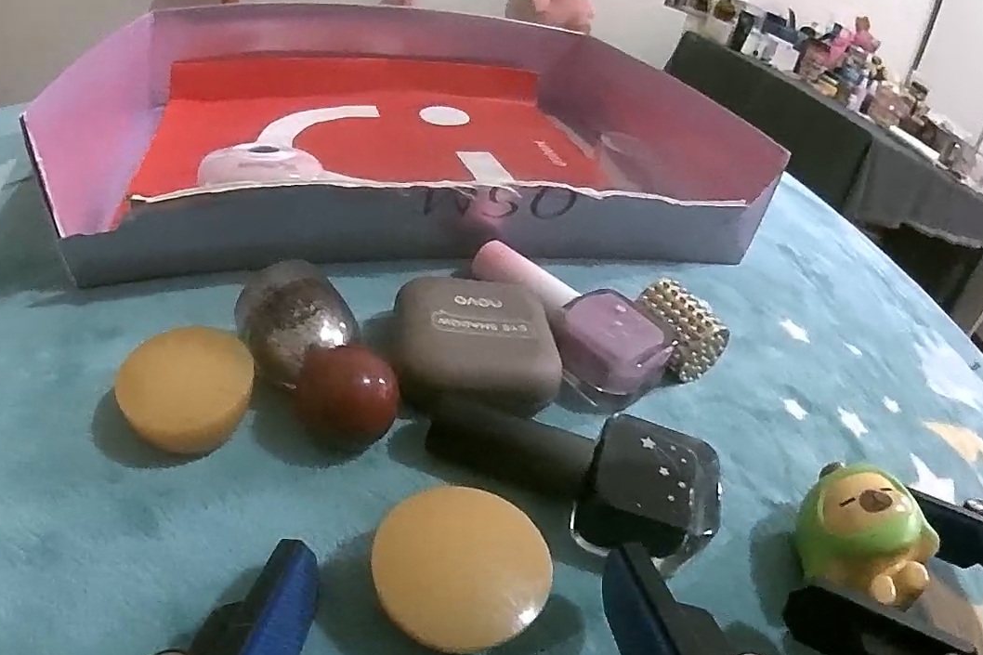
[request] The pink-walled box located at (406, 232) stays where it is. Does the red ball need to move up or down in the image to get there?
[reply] Up.
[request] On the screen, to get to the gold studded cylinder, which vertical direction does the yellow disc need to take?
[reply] Up.
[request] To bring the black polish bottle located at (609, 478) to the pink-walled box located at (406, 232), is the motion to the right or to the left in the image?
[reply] Left.
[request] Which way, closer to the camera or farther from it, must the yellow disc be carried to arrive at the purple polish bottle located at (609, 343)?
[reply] Farther.
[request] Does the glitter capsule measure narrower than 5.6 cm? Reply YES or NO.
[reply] YES.
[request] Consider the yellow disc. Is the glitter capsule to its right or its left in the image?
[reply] Left.
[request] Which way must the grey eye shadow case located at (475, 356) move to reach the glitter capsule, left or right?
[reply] Left.
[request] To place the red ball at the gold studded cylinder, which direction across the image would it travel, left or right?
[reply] Right.
